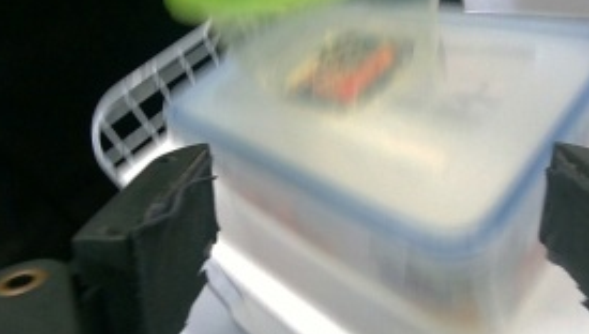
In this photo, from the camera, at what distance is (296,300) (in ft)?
0.722

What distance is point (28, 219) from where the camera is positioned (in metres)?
1.243

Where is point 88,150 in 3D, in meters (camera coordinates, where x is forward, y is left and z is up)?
(1.261, 0.529, 0.044)

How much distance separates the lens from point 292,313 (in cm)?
21.5

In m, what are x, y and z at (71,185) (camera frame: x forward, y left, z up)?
(1.272, 0.575, -0.045)

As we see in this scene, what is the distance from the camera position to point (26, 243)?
1259mm

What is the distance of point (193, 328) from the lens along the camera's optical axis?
1.611 feet

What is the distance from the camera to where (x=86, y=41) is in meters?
1.157

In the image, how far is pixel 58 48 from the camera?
113.3cm

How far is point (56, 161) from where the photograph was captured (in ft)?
4.042

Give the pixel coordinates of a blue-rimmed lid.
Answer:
(401, 200)
